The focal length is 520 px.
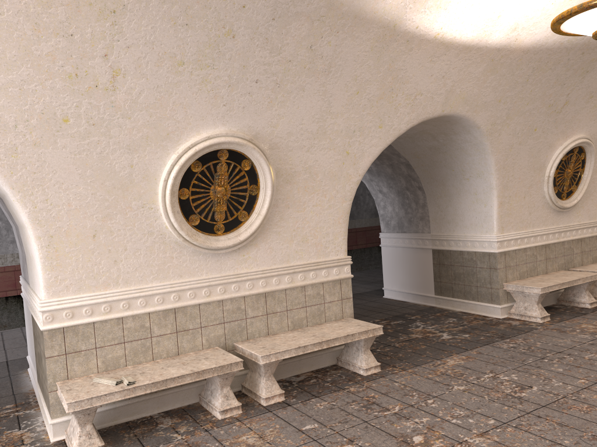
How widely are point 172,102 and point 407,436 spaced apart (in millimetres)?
3392

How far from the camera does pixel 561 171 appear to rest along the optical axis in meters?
8.15

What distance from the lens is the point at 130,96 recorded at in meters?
4.28

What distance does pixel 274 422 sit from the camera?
14.9 feet

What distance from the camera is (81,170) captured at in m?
4.39

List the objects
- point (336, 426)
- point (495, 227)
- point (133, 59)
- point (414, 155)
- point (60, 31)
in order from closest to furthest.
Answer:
point (60, 31)
point (133, 59)
point (336, 426)
point (495, 227)
point (414, 155)

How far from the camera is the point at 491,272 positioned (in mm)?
7685

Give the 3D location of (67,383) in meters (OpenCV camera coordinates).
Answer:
(-1.97, 1.37, 4.42)

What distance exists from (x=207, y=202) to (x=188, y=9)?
5.98 ft

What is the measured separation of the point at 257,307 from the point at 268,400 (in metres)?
0.99

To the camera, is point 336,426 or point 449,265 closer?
point 336,426

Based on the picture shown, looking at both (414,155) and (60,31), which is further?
(414,155)

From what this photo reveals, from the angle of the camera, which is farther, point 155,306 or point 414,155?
point 414,155

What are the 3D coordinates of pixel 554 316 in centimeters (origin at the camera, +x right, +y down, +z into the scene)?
(370, 135, 746)

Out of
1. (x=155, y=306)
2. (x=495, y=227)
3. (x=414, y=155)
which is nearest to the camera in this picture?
(x=155, y=306)

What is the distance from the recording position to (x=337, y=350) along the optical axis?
6035mm

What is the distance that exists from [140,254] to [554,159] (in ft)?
20.6

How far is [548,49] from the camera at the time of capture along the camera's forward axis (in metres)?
6.19

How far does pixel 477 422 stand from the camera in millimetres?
4259

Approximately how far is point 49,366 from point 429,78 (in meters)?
4.77

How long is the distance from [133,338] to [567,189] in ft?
24.1

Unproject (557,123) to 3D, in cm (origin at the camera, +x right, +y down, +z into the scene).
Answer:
(377, -146, 753)

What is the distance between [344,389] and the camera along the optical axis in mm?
5198
